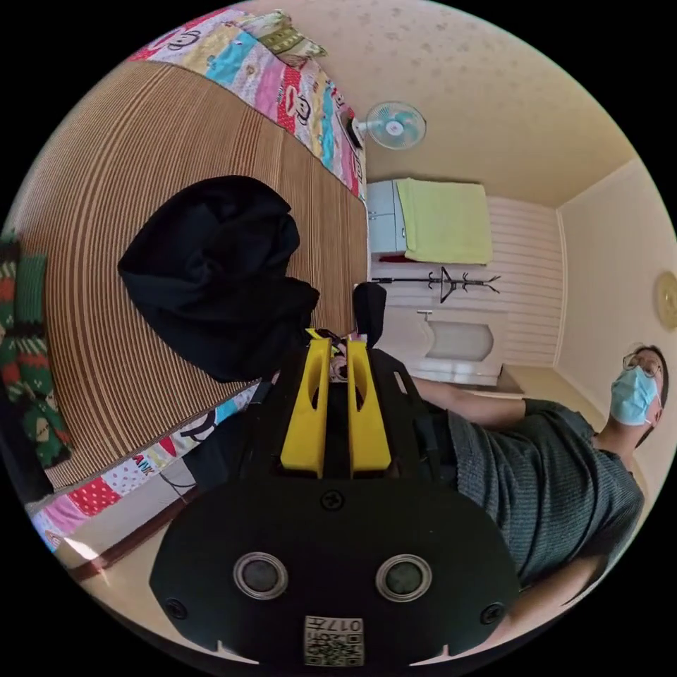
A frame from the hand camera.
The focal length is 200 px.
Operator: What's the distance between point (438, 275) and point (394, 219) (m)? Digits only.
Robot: 0.94
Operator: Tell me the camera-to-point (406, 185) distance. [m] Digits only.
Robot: 1.78
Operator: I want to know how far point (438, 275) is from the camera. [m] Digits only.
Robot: 2.37
